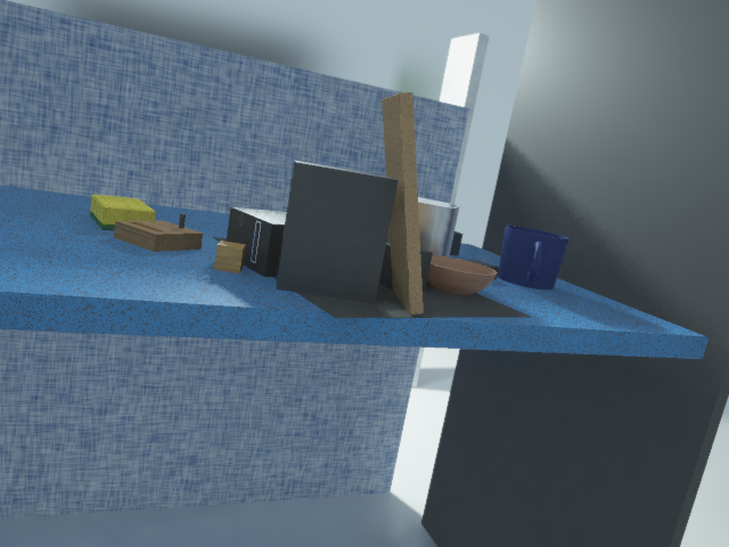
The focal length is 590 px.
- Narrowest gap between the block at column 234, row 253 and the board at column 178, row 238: 6.5 cm
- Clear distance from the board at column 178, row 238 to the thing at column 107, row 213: 1.4 cm
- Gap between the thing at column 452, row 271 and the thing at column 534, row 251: 8.8 cm
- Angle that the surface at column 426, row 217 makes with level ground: 90°
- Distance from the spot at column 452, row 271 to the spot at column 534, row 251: 21.1 cm
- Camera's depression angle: 11°
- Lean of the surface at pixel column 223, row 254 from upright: 0°
